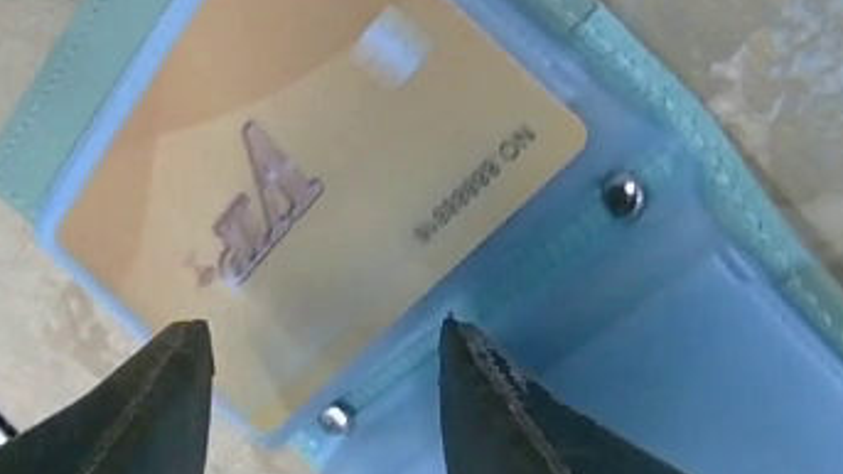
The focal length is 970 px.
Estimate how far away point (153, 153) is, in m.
0.157
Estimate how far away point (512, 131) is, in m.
0.130
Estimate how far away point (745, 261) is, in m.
0.121
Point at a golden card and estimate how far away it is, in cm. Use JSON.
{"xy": [335, 133], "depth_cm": 14.1}
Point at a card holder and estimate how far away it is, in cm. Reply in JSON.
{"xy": [679, 313], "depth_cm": 12.8}
